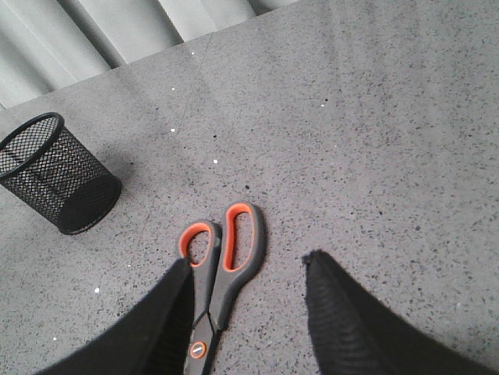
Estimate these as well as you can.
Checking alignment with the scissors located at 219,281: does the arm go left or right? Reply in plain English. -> The scissors located at 219,281 are positioned to the gripper's left.
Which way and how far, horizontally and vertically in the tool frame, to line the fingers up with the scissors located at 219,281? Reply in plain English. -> The alignment correction needed for the scissors located at 219,281 in the end effector's frame is 0.023 metres to the left and 0.095 metres down.
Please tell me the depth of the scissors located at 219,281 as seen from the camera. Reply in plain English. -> The camera's distance to the scissors located at 219,281 comes out to 0.276 metres.
